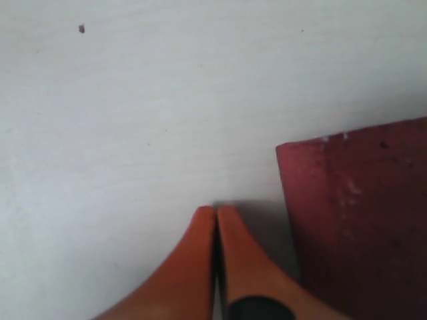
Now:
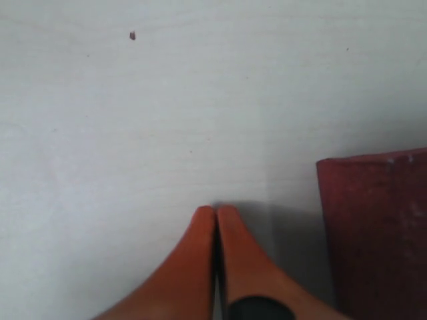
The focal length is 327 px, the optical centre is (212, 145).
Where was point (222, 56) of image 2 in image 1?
[176, 46]
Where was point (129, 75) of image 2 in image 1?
[81, 71]
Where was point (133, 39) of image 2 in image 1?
[82, 32]
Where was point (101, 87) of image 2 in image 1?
[52, 85]
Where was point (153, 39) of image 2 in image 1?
[103, 33]
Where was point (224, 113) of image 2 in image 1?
[181, 104]
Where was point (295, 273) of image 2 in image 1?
hidden
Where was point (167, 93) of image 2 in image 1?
[122, 87]
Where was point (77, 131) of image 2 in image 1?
[31, 131]
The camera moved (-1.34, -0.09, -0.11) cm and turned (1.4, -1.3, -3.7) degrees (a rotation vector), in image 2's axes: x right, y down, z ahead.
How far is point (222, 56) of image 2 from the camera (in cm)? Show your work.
In image 1: (176, 46)
Lens distortion: small
Without the rotation = (176, 46) rotated by (-1.4, 1.3, 3.7) degrees = (190, 53)
Parallax in x = 190 − 222 = -32 px
Pixels from centre = 190 − 212 = -22 px
Depth = (focal length × move right − pixels from centre × move ahead) ÷ parallax = (327 × (-1.34) − (-22) × (-0.11)) ÷ (-32) = (-438.18 − 2.42) ÷ (-32) = -440.6 ÷ (-32) = 13.8 cm
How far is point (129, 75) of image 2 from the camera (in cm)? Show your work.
In image 1: (81, 71)
Lens distortion: small
Without the rotation = (81, 71) rotated by (-1.4, 1.3, 3.7) degrees = (95, 72)
Parallax in x = 95 − 129 = -34 px
Pixels from centre = 95 − 212 = -117 px
Depth = (focal length × move right − pixels from centre × move ahead) ÷ parallax = (327 × (-1.34) − (-117) × (-0.11)) ÷ (-34) = (-438.18 − 12.87) ÷ (-34) = -451.05 ÷ (-34) = 13.3 cm
